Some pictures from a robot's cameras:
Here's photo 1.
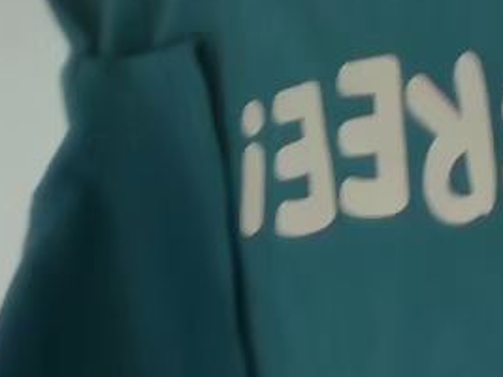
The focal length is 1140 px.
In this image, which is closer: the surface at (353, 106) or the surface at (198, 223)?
the surface at (353, 106)
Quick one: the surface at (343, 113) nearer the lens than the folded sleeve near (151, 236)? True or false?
true
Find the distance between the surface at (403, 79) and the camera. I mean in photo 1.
37.3 centimetres
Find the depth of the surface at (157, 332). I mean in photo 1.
50.0 centimetres
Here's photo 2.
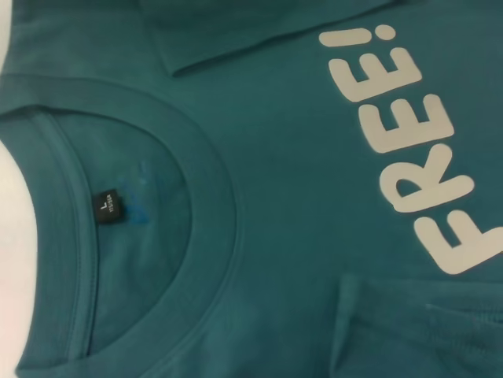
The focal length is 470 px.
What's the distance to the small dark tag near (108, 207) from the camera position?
25.5 centimetres
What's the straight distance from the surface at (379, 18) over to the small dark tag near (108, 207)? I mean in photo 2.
21.9 centimetres
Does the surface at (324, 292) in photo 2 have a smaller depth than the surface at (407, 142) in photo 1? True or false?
true
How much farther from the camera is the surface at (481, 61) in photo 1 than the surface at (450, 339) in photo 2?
12.4 centimetres
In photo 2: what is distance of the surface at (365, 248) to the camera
24.8 centimetres
